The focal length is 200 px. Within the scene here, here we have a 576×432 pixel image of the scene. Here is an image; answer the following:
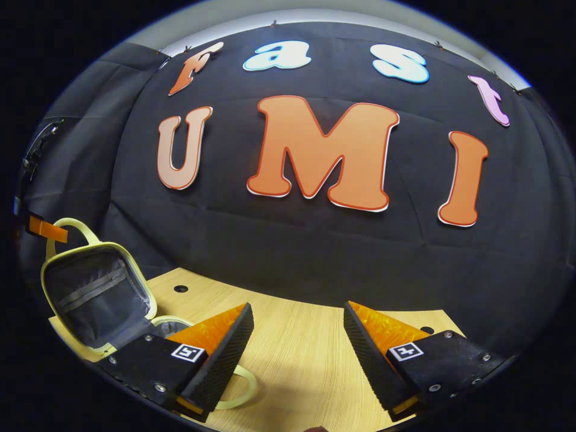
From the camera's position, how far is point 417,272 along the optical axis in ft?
1.433

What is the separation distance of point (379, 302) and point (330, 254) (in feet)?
0.845

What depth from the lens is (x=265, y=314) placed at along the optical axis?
50.5 centimetres

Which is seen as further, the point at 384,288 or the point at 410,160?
the point at 384,288

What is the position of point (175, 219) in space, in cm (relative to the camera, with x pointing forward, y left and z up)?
(60.3, 40.2, -1.0)

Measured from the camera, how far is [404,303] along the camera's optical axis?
47.4cm

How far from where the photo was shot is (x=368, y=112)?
38.5 centimetres

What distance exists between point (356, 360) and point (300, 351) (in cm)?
14.3

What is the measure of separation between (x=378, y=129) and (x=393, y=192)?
0.592 feet

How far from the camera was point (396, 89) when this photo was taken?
350 millimetres

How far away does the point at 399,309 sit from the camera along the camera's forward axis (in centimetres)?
48.6

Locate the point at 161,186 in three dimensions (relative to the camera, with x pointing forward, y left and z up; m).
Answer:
(0.589, 0.468, 0.125)

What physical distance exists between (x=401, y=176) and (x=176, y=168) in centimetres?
67.0

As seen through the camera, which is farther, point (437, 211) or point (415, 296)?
point (415, 296)

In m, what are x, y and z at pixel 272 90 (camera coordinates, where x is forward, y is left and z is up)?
(0.441, 0.050, 0.408)

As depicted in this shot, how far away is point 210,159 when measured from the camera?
516mm

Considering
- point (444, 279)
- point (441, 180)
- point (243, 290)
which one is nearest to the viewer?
point (441, 180)

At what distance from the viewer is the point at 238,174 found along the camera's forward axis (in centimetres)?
50.4

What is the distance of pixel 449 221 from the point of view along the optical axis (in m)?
0.378

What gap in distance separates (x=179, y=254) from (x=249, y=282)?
314mm

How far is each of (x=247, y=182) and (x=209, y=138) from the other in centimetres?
20.9

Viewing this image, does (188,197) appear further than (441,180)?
Yes

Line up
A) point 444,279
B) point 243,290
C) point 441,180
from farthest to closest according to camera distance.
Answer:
point 243,290 → point 444,279 → point 441,180
